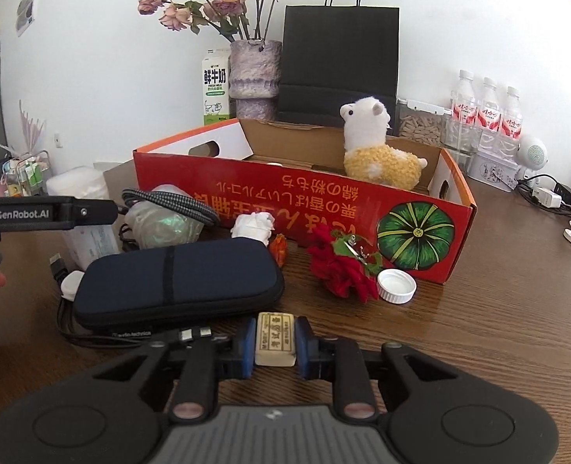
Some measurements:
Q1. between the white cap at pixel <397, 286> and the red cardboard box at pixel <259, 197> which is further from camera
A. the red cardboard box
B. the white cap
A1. A.

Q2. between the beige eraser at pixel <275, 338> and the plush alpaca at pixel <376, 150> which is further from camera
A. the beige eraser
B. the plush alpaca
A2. B.

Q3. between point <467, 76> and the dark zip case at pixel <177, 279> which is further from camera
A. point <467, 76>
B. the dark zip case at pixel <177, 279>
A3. A.

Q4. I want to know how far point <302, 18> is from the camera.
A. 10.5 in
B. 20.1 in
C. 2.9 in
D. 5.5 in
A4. B.

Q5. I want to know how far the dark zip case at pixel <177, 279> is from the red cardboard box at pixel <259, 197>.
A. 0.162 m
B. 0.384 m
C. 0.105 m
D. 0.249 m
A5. C.

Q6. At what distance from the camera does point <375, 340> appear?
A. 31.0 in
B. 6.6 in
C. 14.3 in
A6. B.

